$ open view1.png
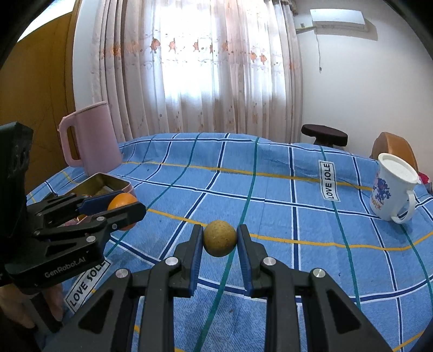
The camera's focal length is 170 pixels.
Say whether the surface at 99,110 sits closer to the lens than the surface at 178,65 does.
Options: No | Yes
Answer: Yes
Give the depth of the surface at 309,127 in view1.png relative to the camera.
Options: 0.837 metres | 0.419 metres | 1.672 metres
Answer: 1.672 metres
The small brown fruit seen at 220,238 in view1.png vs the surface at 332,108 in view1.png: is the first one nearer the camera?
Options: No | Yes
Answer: Yes
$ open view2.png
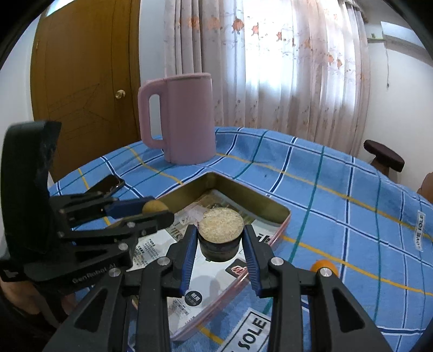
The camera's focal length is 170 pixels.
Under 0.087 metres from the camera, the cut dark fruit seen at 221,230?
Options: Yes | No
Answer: No
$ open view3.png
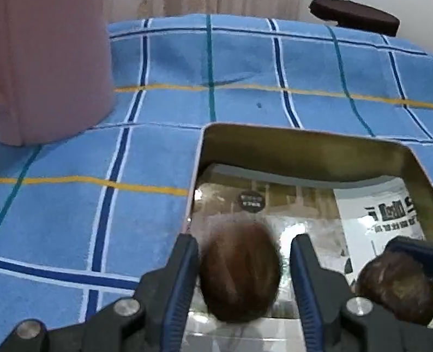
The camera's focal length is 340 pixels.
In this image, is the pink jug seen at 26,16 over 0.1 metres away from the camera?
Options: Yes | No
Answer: Yes
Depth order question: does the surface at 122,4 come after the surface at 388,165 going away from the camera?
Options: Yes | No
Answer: Yes
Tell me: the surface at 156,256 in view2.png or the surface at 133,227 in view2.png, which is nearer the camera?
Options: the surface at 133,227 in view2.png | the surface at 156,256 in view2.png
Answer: the surface at 133,227 in view2.png
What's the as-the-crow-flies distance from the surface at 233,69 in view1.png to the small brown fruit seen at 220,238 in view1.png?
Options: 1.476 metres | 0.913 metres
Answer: 1.476 metres
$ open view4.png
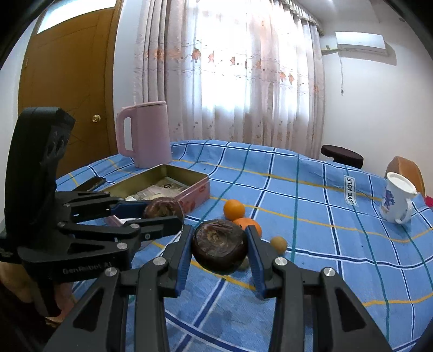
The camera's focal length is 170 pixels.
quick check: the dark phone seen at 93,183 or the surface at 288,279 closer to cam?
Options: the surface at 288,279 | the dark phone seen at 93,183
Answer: the surface at 288,279
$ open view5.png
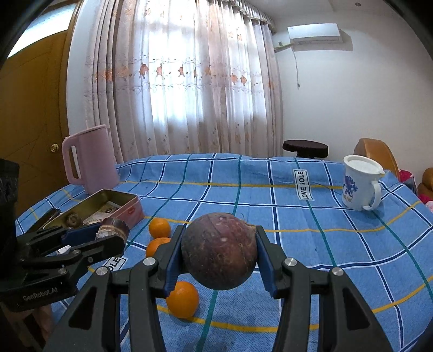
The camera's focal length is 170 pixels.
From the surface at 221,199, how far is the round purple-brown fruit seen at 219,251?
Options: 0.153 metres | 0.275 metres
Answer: 0.275 metres
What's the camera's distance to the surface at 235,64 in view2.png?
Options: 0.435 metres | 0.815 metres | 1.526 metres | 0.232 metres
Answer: 0.815 metres
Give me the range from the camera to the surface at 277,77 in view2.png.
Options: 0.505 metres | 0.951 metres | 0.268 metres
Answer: 0.951 metres
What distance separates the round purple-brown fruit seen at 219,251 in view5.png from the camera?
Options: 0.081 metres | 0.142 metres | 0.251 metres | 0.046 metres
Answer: 0.081 metres
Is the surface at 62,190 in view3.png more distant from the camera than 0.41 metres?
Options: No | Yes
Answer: No
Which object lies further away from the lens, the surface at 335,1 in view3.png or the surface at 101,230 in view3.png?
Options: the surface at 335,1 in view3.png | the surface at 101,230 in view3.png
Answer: the surface at 335,1 in view3.png
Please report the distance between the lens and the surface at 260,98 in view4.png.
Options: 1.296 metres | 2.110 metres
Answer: 1.296 metres
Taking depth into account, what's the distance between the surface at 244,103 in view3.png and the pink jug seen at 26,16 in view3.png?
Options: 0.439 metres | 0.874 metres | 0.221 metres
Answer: 0.221 metres
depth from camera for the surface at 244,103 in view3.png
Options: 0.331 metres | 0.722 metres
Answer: 0.331 metres
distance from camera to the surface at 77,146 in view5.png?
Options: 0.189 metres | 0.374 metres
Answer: 0.374 metres
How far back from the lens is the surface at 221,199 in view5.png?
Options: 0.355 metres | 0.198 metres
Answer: 0.355 metres
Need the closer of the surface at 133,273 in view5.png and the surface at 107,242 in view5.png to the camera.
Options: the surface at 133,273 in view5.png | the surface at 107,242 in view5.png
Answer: the surface at 133,273 in view5.png
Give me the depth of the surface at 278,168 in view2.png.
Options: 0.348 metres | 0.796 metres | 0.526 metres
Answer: 0.348 metres
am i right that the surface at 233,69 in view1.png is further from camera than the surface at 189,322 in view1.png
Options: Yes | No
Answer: Yes
